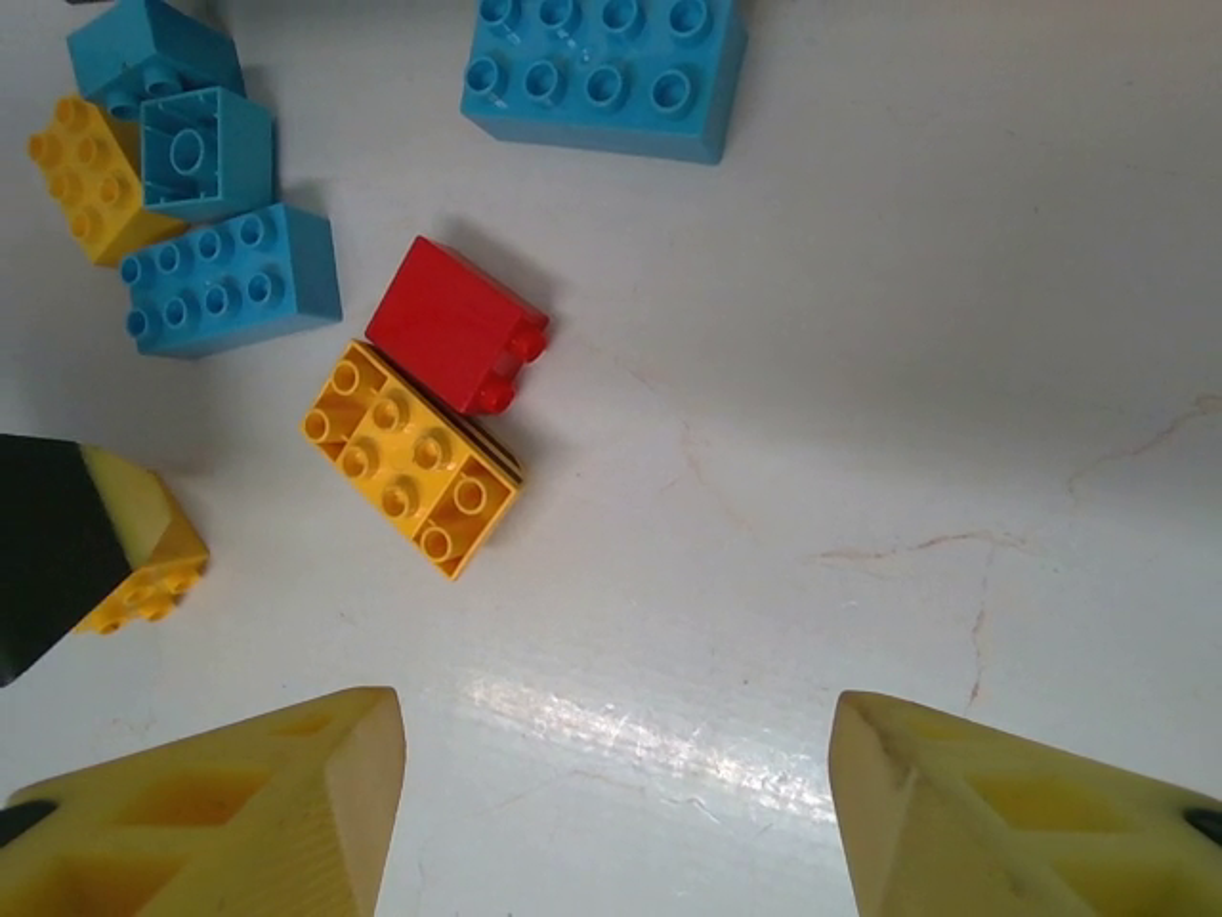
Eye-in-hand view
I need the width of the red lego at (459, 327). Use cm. Roughly 4.1 cm.
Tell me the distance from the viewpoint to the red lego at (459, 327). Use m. Roughly 0.192 m.
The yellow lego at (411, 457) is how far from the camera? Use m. Roughly 0.190 m.
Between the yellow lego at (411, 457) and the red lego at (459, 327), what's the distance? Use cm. Roughly 3.5 cm.
